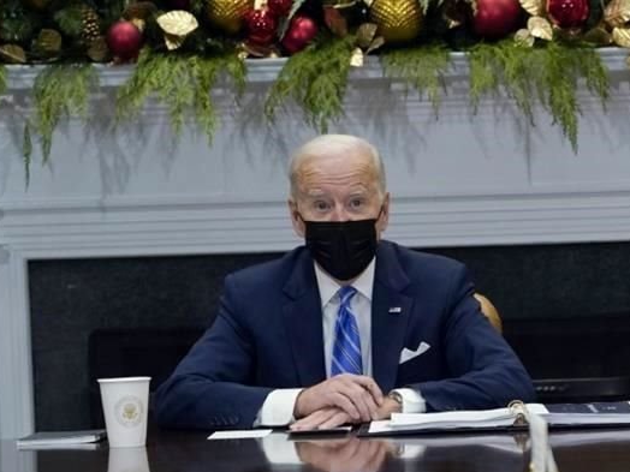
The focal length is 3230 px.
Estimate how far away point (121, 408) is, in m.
5.317
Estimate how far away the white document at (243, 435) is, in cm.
554.3
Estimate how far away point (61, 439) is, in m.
5.677
